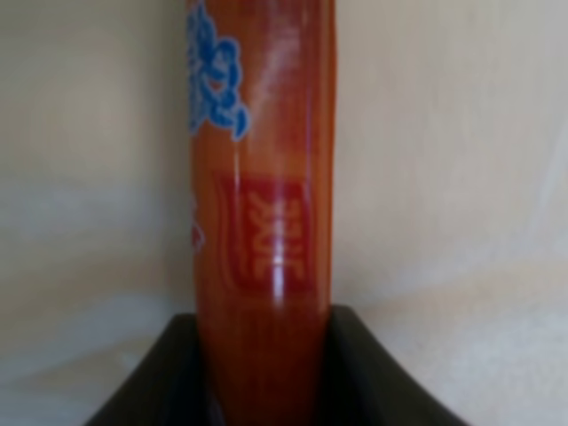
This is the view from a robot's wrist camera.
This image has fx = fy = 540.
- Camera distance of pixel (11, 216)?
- Approximately 13.9 cm
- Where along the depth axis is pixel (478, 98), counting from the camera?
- Approximately 14.7 cm
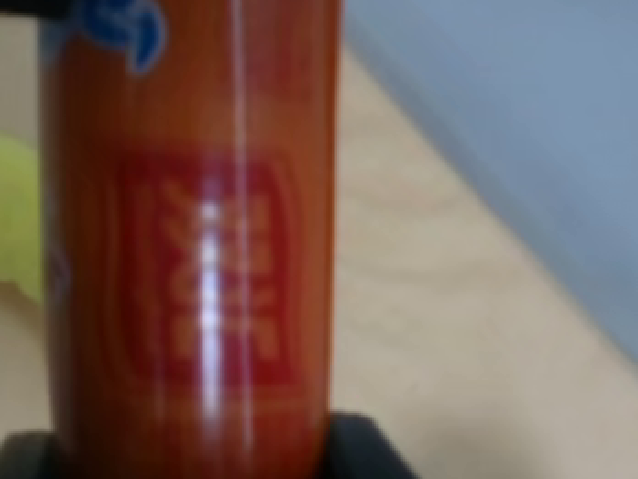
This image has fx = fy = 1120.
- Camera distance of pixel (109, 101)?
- Approximately 8.9 cm
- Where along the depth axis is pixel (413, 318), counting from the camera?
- Approximately 42.8 cm
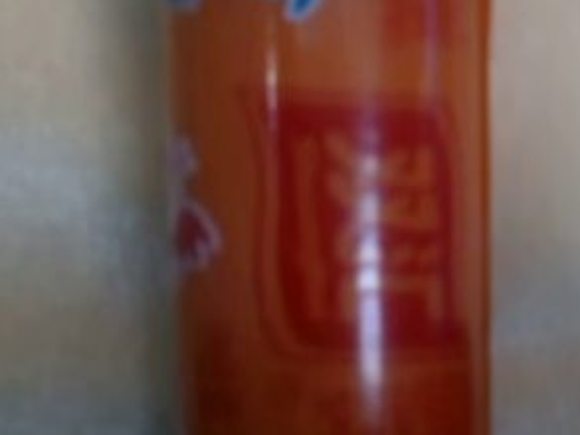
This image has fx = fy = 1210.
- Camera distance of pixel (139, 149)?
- Approximately 12.8 cm
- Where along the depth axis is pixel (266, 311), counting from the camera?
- Approximately 10.2 cm
